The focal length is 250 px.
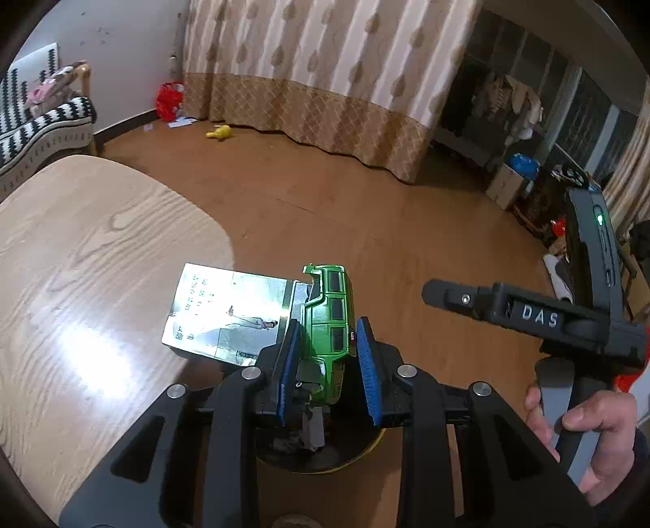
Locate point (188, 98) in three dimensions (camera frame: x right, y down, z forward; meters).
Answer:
(-1.101, -1.324, 1.442)

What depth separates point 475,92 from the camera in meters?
1.529

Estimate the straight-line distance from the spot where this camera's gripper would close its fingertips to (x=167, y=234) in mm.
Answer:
158

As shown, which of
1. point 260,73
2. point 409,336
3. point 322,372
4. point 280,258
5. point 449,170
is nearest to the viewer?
point 322,372

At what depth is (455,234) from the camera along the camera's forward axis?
1.235 meters

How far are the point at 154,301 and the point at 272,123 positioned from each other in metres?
1.747

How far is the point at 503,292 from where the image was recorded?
9.6cm

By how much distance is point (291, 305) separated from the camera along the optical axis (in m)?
0.126

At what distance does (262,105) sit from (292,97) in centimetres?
22.4

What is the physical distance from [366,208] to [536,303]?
110.9cm

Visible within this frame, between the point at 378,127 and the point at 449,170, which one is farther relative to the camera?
the point at 449,170

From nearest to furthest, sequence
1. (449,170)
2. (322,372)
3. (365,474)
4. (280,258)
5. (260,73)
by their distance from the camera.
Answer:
1. (322,372)
2. (365,474)
3. (280,258)
4. (260,73)
5. (449,170)

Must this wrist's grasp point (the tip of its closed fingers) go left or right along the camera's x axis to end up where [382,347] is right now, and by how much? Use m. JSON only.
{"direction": "right", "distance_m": 0.023}

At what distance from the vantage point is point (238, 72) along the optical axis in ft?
4.214

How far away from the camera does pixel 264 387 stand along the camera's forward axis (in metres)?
0.073

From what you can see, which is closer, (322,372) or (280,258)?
(322,372)

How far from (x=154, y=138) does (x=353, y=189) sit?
1.417m

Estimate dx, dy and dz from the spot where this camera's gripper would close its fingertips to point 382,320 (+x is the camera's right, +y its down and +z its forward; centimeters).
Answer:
(17.5, 14.1, 60.6)

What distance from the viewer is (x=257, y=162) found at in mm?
1241

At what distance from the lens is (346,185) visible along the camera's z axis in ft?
4.189

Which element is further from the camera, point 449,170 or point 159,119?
point 449,170

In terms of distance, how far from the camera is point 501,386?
640 mm

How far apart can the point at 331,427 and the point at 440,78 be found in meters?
1.621

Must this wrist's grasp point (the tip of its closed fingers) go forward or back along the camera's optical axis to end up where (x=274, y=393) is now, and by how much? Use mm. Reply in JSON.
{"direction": "back", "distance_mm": 61}

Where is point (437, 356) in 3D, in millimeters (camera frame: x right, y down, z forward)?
(350, 293, 688)

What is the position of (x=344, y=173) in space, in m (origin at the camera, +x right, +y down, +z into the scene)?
(0.106, -0.520, 1.373)

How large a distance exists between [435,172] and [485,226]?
0.706m
